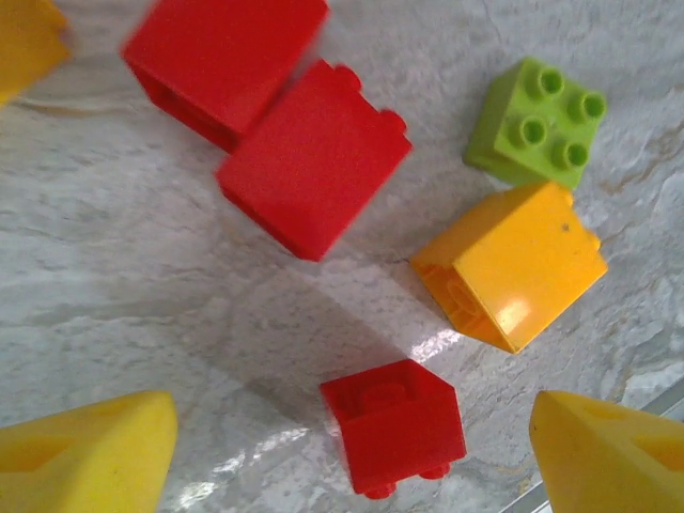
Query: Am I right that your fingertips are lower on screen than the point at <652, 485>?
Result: no
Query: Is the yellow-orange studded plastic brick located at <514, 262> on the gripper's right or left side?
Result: right
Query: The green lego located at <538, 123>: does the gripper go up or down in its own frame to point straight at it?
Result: up
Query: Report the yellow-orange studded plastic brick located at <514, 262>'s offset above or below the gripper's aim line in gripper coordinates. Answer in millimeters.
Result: up 22mm
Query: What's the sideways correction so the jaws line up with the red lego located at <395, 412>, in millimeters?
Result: right 11mm
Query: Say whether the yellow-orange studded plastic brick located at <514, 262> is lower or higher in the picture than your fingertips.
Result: higher
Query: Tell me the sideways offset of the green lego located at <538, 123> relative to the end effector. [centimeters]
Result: right 5.4cm
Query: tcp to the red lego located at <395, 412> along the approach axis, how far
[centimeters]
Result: 1.0cm
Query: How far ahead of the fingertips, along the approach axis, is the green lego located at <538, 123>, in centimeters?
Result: 6.0cm
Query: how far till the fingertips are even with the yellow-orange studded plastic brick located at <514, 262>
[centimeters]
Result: 3.2cm
